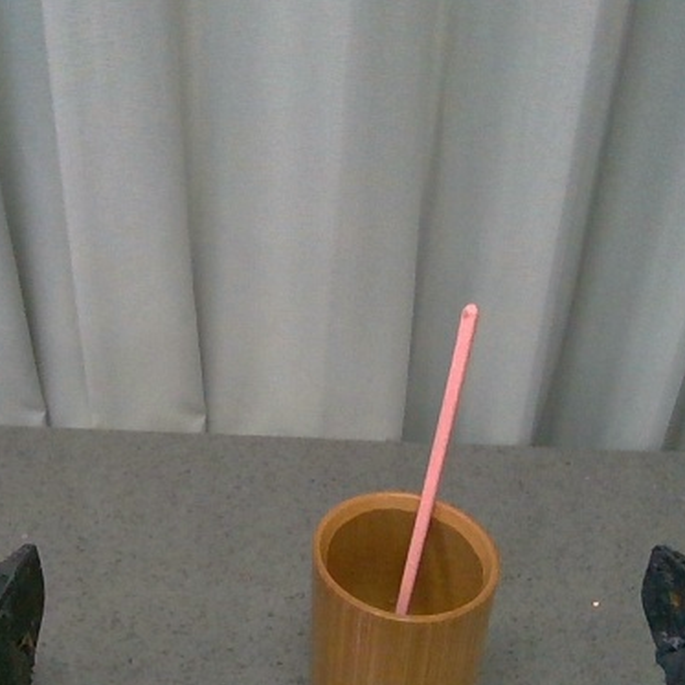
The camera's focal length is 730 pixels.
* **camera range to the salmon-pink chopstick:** 33.8 centimeters
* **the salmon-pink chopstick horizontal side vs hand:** Right
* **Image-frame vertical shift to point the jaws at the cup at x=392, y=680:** Down
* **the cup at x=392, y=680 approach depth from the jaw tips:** 13.5 centimeters
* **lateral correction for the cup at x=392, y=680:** Right
